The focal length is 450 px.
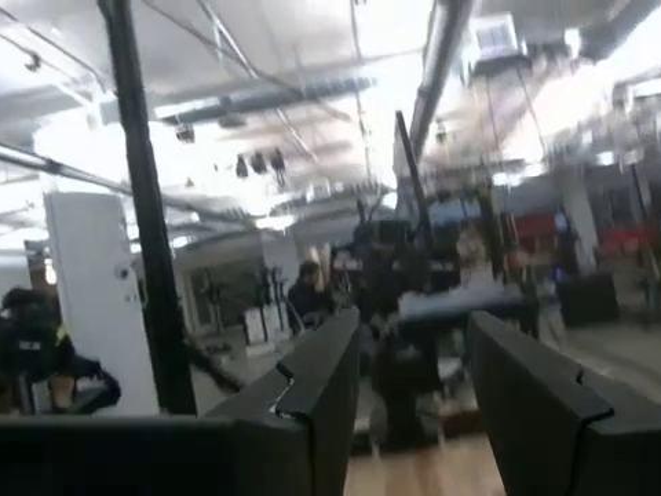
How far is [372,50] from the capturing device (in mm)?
3765

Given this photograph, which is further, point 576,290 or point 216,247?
point 216,247

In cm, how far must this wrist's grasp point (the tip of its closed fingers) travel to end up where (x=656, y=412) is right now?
5.6

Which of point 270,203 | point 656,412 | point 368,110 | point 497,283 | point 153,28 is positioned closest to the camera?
point 656,412

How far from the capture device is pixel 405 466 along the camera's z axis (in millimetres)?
646

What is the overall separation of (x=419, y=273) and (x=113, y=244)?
4.455m

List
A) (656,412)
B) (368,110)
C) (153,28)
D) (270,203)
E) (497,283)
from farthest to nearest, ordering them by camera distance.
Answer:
(270,203), (368,110), (153,28), (497,283), (656,412)

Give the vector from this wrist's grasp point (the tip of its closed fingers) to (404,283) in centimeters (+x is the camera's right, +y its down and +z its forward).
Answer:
(8.6, 3.1, 52.8)

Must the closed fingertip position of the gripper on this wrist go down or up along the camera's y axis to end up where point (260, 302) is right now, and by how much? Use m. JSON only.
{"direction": "down", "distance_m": 0.569}

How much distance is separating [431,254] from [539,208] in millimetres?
4356

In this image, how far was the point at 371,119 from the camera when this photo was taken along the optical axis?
4.318 metres

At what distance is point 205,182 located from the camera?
15.756 ft

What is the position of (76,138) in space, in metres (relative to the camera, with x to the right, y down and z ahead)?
(-2.334, -1.013, 4.358)

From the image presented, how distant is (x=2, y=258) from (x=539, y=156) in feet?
18.864

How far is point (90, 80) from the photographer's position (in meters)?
3.972

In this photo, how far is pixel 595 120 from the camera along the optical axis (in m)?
4.170

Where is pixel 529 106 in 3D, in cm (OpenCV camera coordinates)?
(193.8, -137.4, 417.0)

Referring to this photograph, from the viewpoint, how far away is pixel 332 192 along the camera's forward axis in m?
4.671

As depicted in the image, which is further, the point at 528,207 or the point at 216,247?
the point at 216,247

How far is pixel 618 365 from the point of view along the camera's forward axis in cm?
328.3

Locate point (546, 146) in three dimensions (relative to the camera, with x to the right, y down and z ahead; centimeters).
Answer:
(217.9, -102.3, 431.5)

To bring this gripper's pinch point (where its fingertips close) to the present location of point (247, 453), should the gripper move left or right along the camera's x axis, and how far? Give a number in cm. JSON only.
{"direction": "left", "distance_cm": 2.8}

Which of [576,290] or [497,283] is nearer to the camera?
[497,283]

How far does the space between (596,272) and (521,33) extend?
7.955 ft

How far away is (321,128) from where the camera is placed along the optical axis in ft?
14.937

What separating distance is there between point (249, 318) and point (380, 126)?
2.460m

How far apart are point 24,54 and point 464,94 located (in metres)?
3.581
